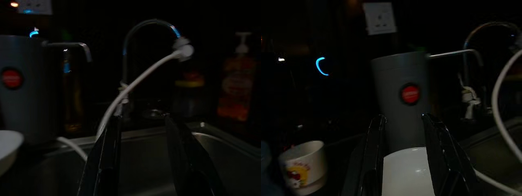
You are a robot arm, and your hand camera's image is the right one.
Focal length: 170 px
Measured in 3D, the distance from point x=262, y=148 to the small cup seen at x=302, y=165 is 70 mm.
Taking depth into account, point x=396, y=75 and point x=377, y=75 are 45 mm apart.
The photo places point x=321, y=186 at a depth of 326 mm.
distance from point x=312, y=178 to point x=380, y=150 is roughly 300 mm
Point x=312, y=178 lies at roughly 306 mm from the camera.
The camera depth at point x=396, y=75 is 320 mm.
The small cup seen at x=302, y=165 lies at roughly 294 mm from the camera.
